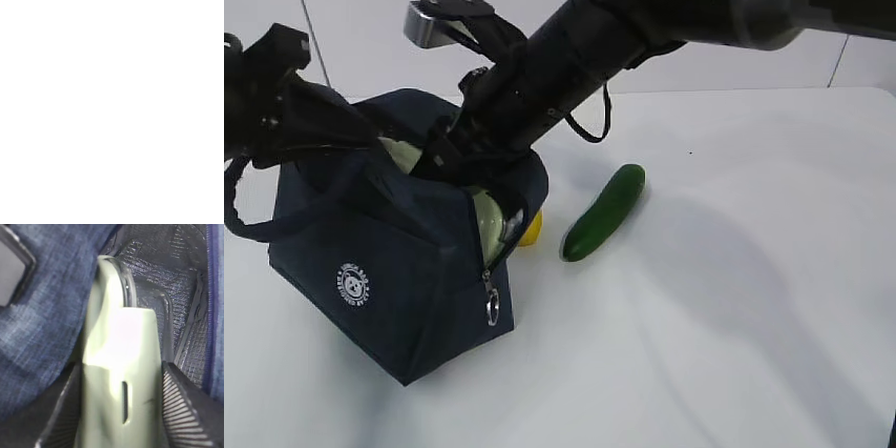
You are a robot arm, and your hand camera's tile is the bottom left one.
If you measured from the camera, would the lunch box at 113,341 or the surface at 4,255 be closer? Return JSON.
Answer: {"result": "surface at 4,255"}
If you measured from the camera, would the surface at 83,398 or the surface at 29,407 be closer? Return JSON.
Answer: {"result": "surface at 29,407"}
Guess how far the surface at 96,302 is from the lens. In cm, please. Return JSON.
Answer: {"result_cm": 10.6}
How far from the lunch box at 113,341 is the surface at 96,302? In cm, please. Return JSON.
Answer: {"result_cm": 2.1}
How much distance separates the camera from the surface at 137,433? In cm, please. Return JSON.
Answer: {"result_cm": 9.4}
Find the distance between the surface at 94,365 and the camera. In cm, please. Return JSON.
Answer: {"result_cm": 10.1}
